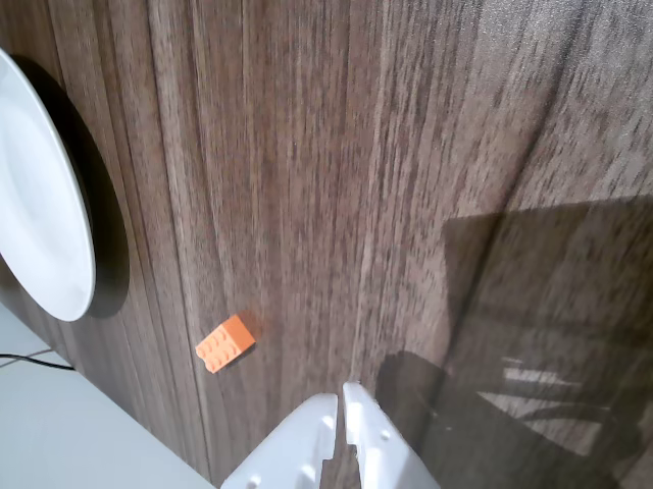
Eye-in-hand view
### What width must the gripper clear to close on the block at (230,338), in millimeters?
17 millimeters, roughly.

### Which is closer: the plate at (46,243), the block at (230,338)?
Pretty sure it's the block.

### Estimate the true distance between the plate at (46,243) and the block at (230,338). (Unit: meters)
Roughly 0.214 meters in a straight line.

